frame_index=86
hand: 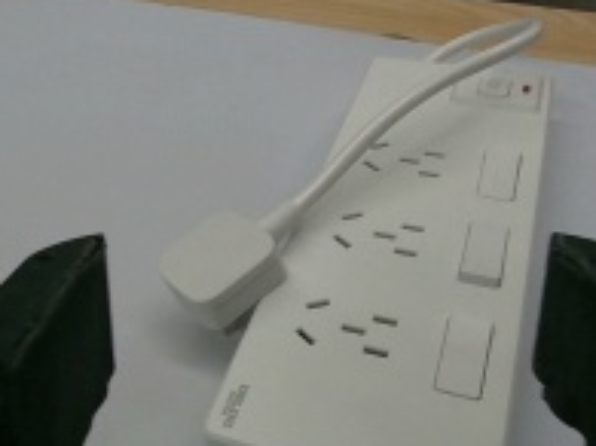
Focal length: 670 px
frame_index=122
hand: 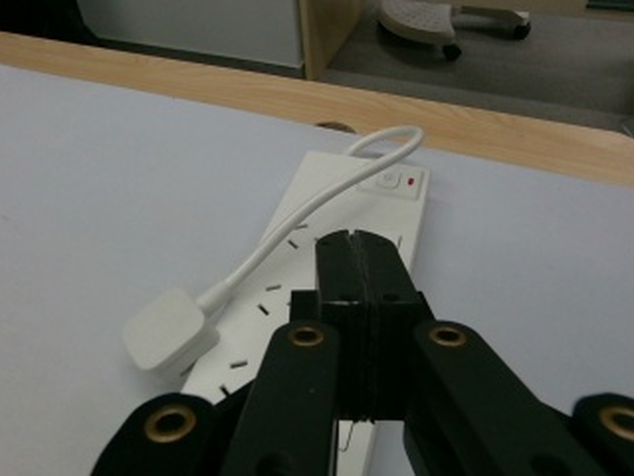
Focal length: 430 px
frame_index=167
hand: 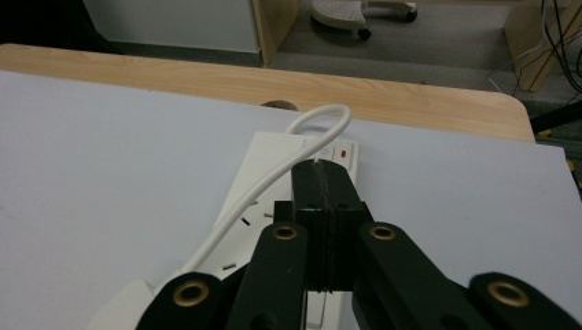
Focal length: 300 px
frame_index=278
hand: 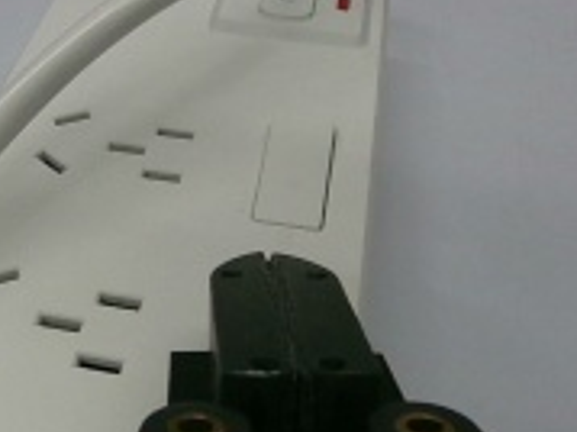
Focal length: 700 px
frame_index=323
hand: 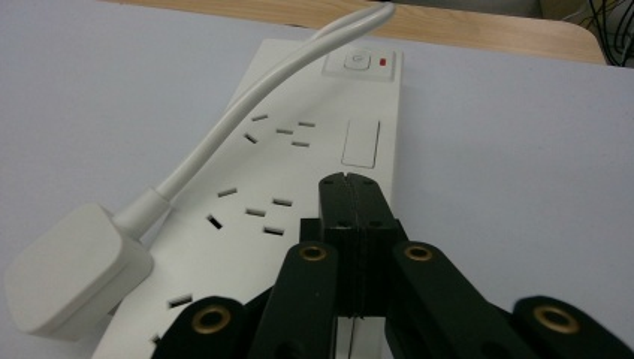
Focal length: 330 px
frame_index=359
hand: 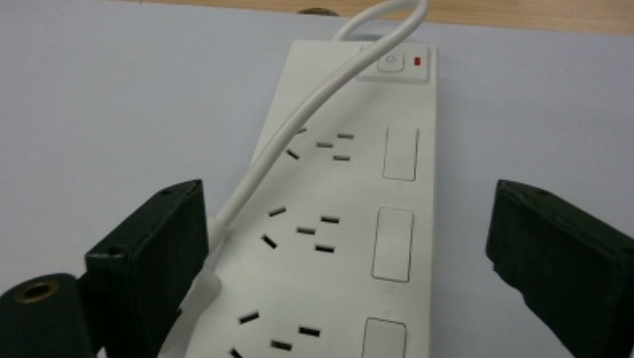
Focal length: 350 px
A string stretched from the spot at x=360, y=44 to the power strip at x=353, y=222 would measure 11.3 cm.
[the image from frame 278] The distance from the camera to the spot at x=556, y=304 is 16.0 cm.
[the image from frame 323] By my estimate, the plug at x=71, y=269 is 9.9 cm from the camera.
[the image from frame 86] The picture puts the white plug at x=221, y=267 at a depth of 22.3 cm.
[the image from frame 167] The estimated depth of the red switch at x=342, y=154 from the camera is 21.8 cm.
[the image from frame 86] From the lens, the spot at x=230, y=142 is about 33.3 cm away.
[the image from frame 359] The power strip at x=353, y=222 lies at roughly 14.5 cm from the camera.
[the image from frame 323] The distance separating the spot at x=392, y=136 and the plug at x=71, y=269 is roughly 12.9 cm.
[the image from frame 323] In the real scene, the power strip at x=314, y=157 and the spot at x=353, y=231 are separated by 6.9 cm, point to point.
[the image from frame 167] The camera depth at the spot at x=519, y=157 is 23.6 cm.
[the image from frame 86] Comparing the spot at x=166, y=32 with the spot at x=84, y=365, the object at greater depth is the spot at x=166, y=32.
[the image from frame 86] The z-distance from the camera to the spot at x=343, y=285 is 23.2 cm.
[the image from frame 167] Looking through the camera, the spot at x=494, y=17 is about 169.1 cm away.
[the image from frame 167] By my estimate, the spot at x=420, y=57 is 147.6 cm from the camera.
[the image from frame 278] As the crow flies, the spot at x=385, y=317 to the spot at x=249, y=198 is 4.1 cm.
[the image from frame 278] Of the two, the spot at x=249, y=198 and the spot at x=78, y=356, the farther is the spot at x=249, y=198.
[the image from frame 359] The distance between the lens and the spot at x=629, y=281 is 6.2 cm.
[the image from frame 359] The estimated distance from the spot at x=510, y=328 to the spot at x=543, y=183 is 7.3 cm.
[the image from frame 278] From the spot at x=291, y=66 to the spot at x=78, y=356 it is 8.7 cm.
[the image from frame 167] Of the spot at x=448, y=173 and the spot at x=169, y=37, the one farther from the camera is the spot at x=169, y=37.
